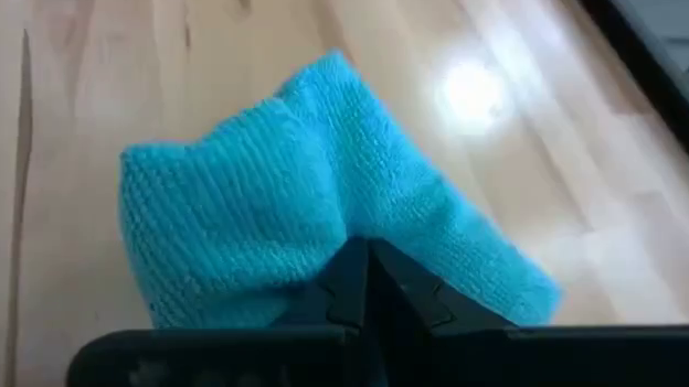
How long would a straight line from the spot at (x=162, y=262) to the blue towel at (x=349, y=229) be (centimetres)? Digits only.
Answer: 5.3
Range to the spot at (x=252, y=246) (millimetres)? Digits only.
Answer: 99
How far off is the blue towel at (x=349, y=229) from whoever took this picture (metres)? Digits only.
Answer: 0.113
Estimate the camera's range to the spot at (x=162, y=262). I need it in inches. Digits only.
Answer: 3.6
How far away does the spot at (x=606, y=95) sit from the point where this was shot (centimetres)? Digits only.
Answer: 24.0
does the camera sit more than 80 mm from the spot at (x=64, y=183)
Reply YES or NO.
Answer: YES.
